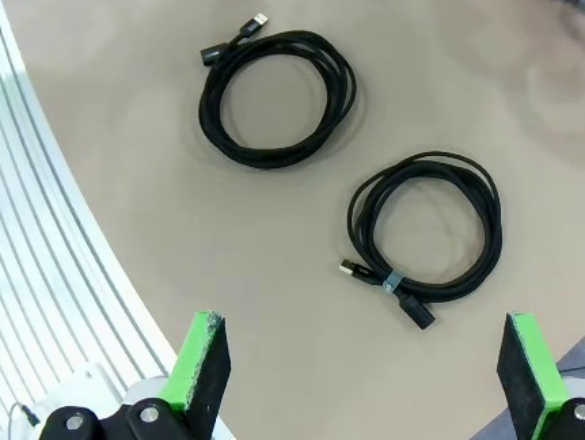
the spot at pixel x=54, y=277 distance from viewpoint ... 63.7 centimetres
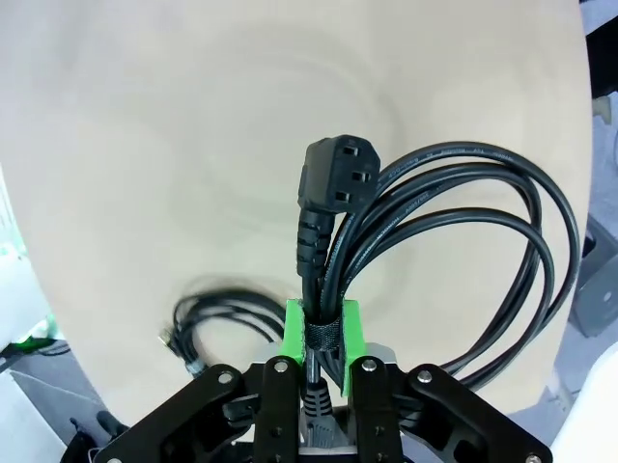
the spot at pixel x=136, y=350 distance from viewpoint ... 35.2 centimetres
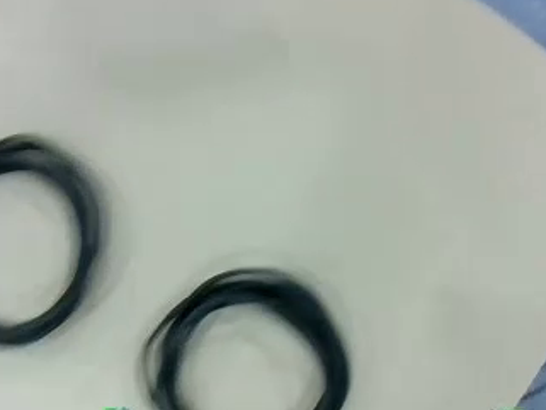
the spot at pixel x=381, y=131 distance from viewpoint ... 44.4 centimetres
